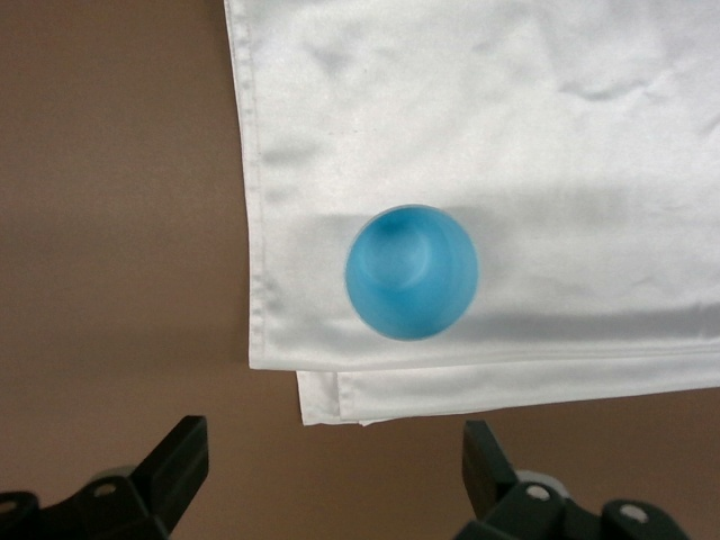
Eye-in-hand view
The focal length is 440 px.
1. What's the depth of point <568, 286> in this frame?
Around 33.0 cm.
2. Depth reading at point <321, 82>?
Around 29.9 cm.
3. For this image, determine the depth of point <519, 92>.
Around 30.7 cm.
4. What's the 3D distance point <321, 82> to point <554, 129>?
Around 17.0 cm.
